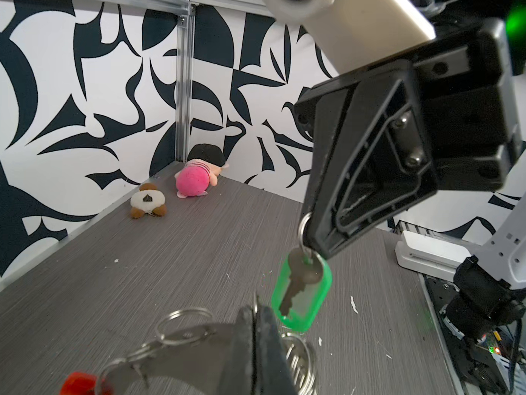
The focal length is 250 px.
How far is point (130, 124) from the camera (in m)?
0.641
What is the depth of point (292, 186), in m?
0.829
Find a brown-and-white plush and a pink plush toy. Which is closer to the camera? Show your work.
Brown-and-white plush: pixel (149, 200), depth ≈ 60.5 cm
Pink plush toy: pixel (199, 173), depth ≈ 67.4 cm
Compare the depths: 60.5 < 67.4
Answer: brown-and-white plush
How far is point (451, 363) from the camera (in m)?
0.428
